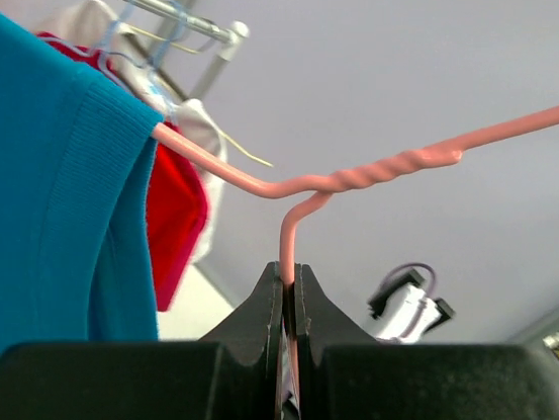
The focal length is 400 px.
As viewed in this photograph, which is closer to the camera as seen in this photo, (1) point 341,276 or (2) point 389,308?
(2) point 389,308

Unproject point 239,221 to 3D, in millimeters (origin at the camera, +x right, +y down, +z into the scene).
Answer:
(-98, 28, 970)

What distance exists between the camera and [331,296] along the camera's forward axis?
2.982ft

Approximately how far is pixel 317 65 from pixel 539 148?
452 mm

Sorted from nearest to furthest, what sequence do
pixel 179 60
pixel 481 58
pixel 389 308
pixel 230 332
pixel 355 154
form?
pixel 230 332 → pixel 389 308 → pixel 481 58 → pixel 355 154 → pixel 179 60

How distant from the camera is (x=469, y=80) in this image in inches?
28.08

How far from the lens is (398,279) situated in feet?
1.973

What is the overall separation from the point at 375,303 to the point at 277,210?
1.188 ft

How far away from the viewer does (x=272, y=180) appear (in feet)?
2.995

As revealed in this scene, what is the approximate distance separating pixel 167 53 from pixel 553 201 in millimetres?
891

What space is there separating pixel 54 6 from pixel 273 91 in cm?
42.7

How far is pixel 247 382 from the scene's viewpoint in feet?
0.150

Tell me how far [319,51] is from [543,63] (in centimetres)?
40.9

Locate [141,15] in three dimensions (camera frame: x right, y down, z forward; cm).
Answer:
(-29.9, -41.9, 87.3)

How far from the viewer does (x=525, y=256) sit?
2.400 ft

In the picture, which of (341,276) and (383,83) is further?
(341,276)

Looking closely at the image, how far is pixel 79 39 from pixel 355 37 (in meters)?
0.492

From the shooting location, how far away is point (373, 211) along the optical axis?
0.831 metres

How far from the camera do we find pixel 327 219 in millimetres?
877

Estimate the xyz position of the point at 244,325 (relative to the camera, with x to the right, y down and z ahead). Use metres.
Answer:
(-0.008, 0.026, 0.087)

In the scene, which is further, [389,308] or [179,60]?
[179,60]

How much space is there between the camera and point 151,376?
33 mm

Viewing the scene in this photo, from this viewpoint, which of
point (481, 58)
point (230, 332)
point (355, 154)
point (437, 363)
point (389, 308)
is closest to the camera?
point (437, 363)
